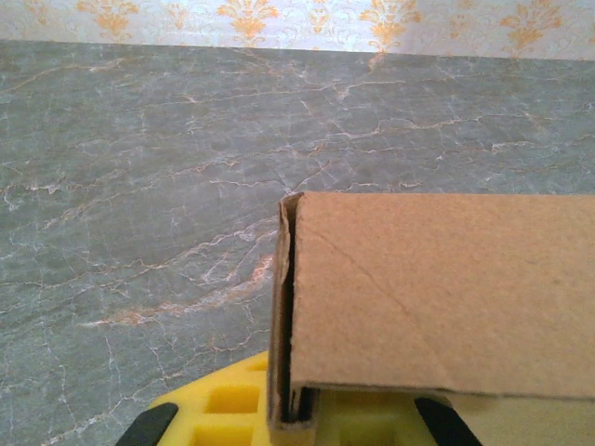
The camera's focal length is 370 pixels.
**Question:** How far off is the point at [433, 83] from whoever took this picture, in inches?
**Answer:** Depth: 14.0 inches.

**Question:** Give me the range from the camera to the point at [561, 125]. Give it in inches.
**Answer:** Estimated at 12.4 inches.

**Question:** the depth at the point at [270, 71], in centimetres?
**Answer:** 36.1 centimetres or so.

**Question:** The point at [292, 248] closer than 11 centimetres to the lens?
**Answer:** yes

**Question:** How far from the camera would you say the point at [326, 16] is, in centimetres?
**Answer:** The point at [326, 16] sits about 36.6 centimetres away.

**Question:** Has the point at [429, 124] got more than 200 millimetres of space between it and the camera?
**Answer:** yes

